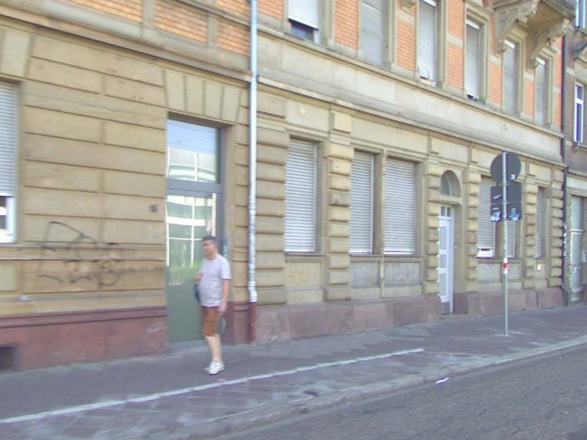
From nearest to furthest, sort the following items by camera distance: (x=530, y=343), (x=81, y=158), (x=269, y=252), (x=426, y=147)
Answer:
(x=81, y=158) → (x=269, y=252) → (x=530, y=343) → (x=426, y=147)

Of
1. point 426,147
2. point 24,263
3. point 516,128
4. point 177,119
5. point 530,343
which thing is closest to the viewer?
point 24,263

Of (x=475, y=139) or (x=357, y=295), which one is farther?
(x=475, y=139)

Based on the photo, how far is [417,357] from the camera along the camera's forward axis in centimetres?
904

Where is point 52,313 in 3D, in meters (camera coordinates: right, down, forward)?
(-2.94, 1.10, 7.06)

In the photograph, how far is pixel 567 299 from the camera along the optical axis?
19.3m

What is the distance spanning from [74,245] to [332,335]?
4.99 metres

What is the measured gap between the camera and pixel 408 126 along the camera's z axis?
13.2 m

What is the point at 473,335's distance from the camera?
11.6 meters

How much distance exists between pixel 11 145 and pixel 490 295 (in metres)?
12.2

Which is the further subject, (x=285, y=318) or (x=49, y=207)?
(x=285, y=318)

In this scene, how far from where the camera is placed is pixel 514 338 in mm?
11438

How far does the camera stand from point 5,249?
21.9 feet

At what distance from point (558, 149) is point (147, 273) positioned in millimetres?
14851

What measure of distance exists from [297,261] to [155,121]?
143 inches

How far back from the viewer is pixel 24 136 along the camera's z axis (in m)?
6.93

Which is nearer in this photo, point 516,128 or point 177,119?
point 177,119

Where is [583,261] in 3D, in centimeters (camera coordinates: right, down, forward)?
(917, 130, 2111)

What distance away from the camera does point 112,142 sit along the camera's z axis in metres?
7.80

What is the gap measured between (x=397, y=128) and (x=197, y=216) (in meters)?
5.21

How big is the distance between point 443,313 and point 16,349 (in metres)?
9.72

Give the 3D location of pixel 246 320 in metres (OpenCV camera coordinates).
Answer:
(-0.75, 1.52, 9.49)

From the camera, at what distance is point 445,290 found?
14908 millimetres
